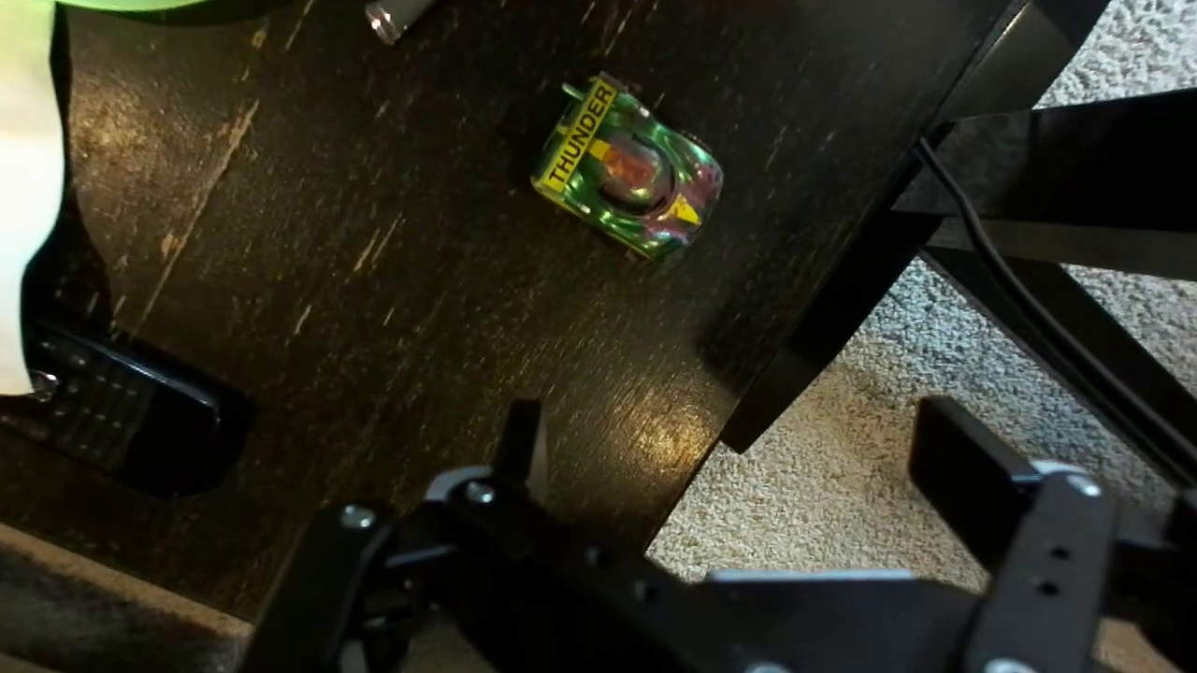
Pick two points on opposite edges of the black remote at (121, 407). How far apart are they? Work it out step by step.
Real size ≈ 5.9 cm
Endpoints: (93, 468), (151, 346)
Size in pixels = √((151 − 93)² + (468 − 346)²) = 135 px
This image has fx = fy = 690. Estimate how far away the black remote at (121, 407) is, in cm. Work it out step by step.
Depth = focal length × real size / size in pixels = 690 × 5.9 / 135 = 30.2 cm
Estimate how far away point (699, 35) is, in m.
0.314
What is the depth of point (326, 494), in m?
0.335
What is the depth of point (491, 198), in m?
0.316
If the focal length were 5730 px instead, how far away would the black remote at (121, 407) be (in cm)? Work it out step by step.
Depth = focal length × real size / size in pixels = 5730 × 5.9 / 135 = 250.4 cm
